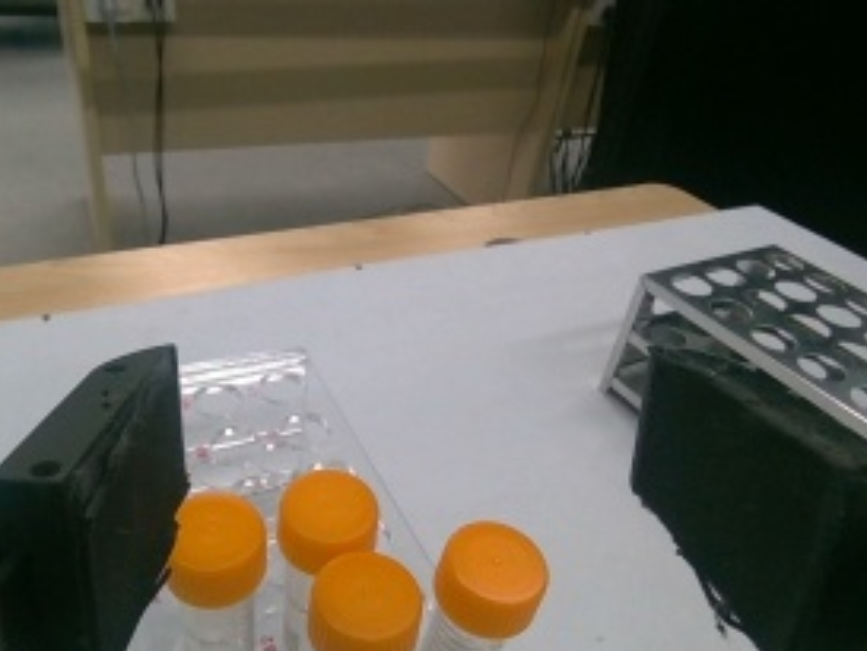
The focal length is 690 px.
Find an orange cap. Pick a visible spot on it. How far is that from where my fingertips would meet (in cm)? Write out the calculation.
Where the fingertips would meet: at (401, 393), depth ≈ 11.2 cm
Orange cap: at (490, 579), depth ≈ 13.2 cm
Ahead = object depth - fingertip depth = 13.2 - 11.2 = 2.0 cm
Right of the fingertips ≈ 1.9 cm
Down from the fingertips ≈ 3.6 cm
Total distance = sqrt(ahead^2 + right^2 + down^2) = sqrt(2.0^2 + 1.9^2 + 3.6^2) = 4.5 cm
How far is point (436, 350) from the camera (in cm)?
39.7
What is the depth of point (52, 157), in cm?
233.3
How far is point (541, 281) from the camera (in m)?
0.470
